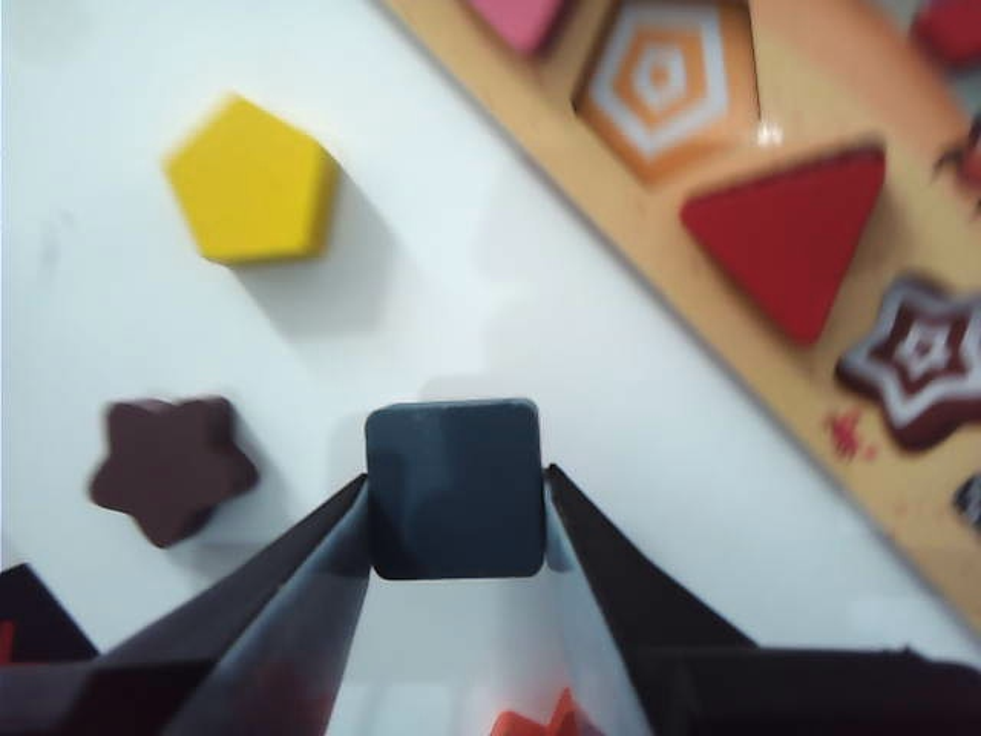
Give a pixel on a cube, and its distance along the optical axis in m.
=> (x=456, y=488), 0.121m
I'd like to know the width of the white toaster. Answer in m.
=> Not visible.
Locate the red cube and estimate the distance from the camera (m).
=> No red cube in this image.
